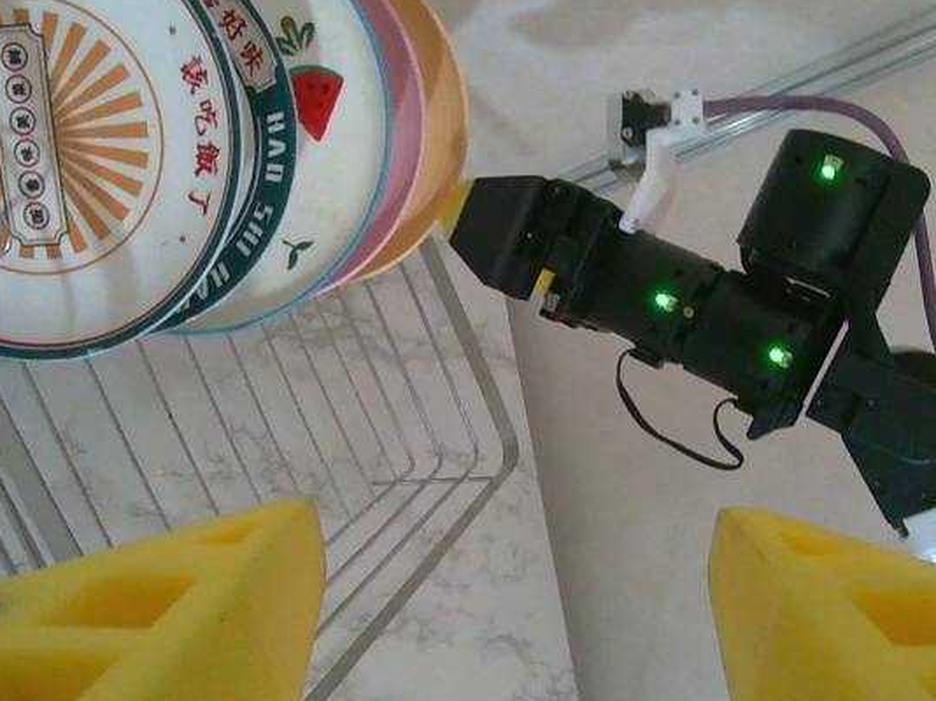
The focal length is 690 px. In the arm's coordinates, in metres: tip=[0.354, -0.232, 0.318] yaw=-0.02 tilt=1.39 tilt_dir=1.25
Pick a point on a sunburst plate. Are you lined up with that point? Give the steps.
Sunburst plate: at (60, 120)
Where the gripper would land if lowered vertically: left of the picture
Offset right in the picture ≈ -0.044 m, ignoring height (the point only appears right of the landing spot because of the viewpoint)
Offset up in the picture ≈ 0.201 m
Picture right, in the arm's axes = (cos(yaw), sin(yaw)) = (cos(-0.02), sin(-0.02)) = (1.000, -0.020)
Picture up, in the arm's axes = (-sin(yaw), cos(yaw)) = (0.020, 1.000)
Move = offset right * picture right + offset up * picture up = -0.044 * (1.000, -0.020) + 0.201 * (0.020, 1.000) = (-0.040, 0.202) m
Target = tip + move = (0.354, -0.232) + (-0.040, 0.202) = (0.314, -0.030) m
Length of the move = sqrt((-0.040)^2 + 0.202^2) = 0.206 m
Lined up (within 0.02 m)? 0.206 >= 0.02, so no
